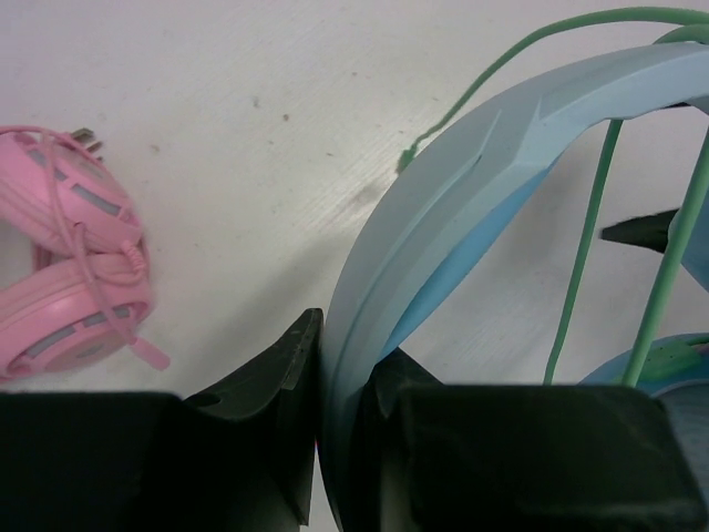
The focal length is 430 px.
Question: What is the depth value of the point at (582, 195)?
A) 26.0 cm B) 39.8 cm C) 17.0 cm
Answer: B) 39.8 cm

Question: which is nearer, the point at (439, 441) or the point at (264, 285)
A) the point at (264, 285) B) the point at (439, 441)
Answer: B) the point at (439, 441)

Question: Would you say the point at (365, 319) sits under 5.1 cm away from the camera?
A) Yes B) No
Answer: B) No

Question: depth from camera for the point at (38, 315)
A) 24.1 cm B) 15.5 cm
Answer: A) 24.1 cm

